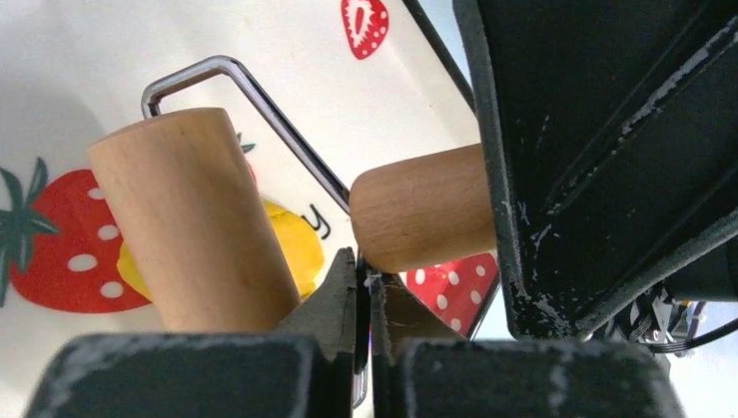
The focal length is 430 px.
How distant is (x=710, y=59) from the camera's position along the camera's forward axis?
0.06 m

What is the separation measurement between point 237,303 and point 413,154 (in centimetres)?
14.7

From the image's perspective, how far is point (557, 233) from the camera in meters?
0.08

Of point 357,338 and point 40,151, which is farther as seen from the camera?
point 40,151

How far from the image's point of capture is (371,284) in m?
0.11

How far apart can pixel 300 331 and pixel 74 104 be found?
0.12 meters

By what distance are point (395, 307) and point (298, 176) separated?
4.35 inches

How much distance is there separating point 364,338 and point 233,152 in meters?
0.07

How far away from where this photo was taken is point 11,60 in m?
0.13

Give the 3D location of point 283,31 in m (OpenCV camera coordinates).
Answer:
(-0.040, -0.082, 0.198)

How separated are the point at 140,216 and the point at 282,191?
0.08 meters

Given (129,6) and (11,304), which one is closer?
(11,304)

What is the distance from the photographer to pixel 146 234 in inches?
4.47

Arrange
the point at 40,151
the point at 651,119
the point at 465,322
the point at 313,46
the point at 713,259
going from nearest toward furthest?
the point at 651,119 < the point at 40,151 < the point at 313,46 < the point at 465,322 < the point at 713,259

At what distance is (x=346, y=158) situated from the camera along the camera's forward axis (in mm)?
210

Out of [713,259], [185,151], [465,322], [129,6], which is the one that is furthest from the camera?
[713,259]

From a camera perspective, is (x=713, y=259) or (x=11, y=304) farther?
(x=713, y=259)

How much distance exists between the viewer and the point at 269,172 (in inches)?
7.20

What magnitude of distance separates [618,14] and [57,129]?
157mm

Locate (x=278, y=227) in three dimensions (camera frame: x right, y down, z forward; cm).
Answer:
(-3.6, 0.8, 17.1)

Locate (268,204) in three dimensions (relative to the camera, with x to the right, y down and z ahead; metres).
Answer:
(-0.042, -0.002, 0.179)

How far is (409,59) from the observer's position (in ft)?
0.81

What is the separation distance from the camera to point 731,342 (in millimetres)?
553
